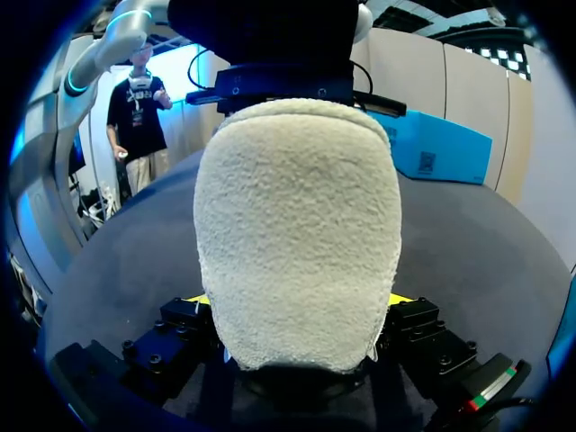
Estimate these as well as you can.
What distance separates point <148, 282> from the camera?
5.4 in
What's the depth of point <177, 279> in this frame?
5.7 in
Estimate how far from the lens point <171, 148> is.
65.8 in
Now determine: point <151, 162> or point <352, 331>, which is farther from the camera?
point <151, 162>
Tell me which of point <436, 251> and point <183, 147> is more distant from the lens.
point <183, 147>
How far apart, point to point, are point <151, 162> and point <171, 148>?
35.7 in
